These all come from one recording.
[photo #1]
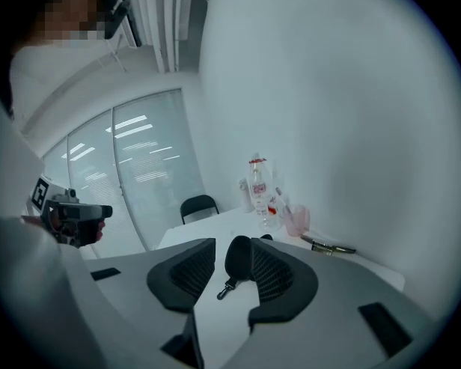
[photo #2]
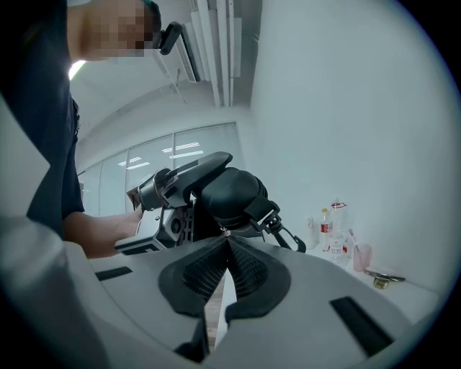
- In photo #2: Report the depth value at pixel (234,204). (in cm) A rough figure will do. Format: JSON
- {"result_cm": 11}
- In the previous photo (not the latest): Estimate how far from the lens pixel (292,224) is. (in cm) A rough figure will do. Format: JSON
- {"result_cm": 36}
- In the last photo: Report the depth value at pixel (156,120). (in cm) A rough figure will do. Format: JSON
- {"result_cm": 182}
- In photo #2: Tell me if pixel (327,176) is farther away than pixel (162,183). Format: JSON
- {"result": true}
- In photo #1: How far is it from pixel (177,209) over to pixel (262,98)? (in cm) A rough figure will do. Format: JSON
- {"result_cm": 151}
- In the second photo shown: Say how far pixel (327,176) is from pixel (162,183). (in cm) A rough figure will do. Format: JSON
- {"result_cm": 69}
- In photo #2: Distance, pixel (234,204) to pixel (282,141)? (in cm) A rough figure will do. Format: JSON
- {"result_cm": 101}
